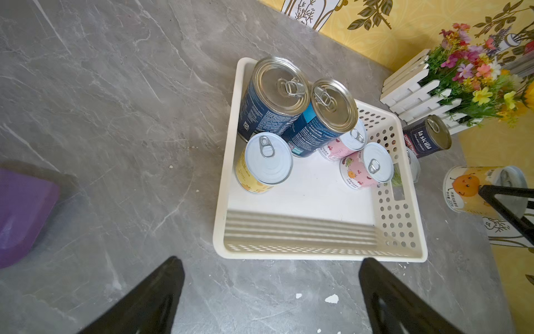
Question: Compute the lateral displacement of the white basket at (312,219) from the center of the fingertips. [inches] Number only. Use signs: + is right.
Answer: 3.1

Question: Check whether the end effector's approach axis comes within 0.9 inches of the blue can at (275,100). Return a boolean.
Answer: False

Question: How far past the fingertips, in the pointing direction, is the blue can at (275,100) (inches)? Number only.
Answer: 7.4

Question: how far the yellow-orange label at (253,186) from gripper fingers
[inches] Number only.
Answer: 7.2

Question: In the direction the fingers point, how far is the white basket at (312,219) ahead of the jaws (inches)? Number only.
Answer: 7.6

